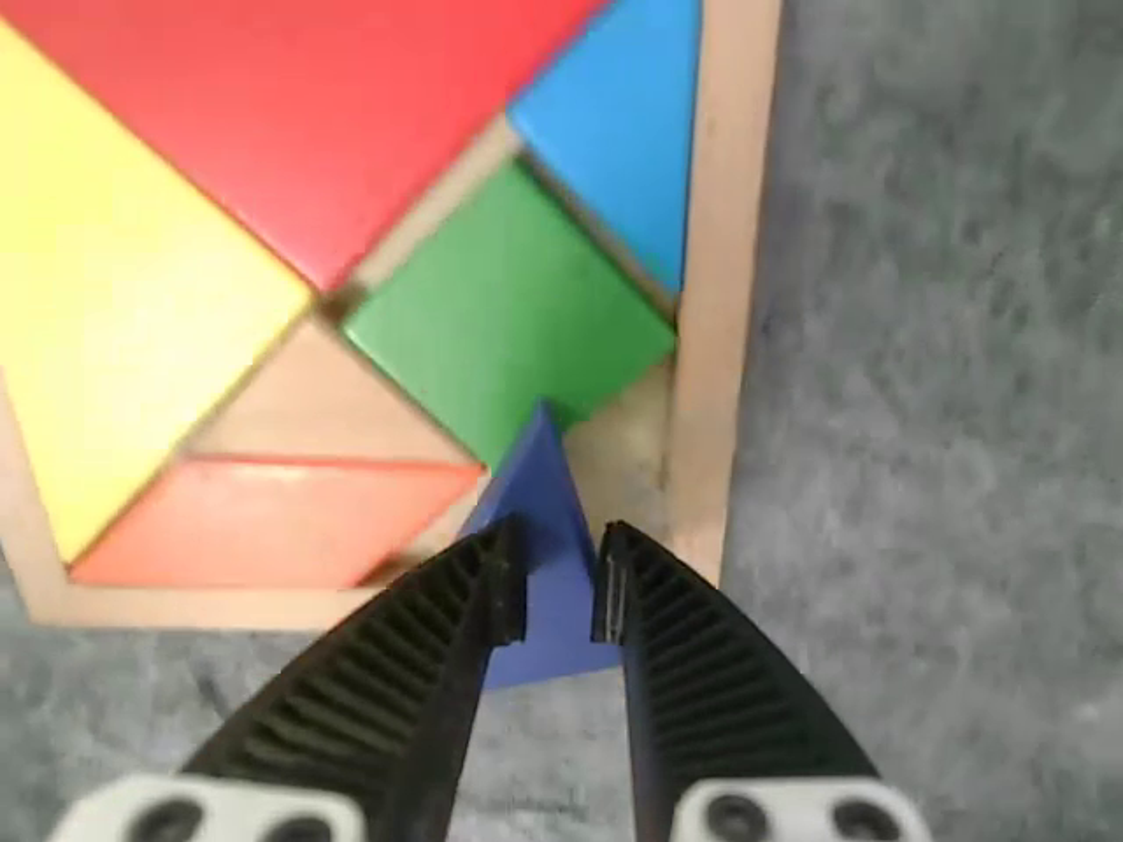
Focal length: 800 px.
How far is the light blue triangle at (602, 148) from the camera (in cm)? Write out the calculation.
Physical size: about 2.3 cm
Edge pixels: (523, 143), (691, 154)
Size in the image = sqrt((691 - 523)^2 + (154 - 143)^2) = 168 px
Depth = focal length * physical size / size in the image = 800 * 2.3 / 168 = 11.0 cm
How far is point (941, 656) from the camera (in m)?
0.150
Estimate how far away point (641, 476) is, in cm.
13.6
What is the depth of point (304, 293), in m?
0.120
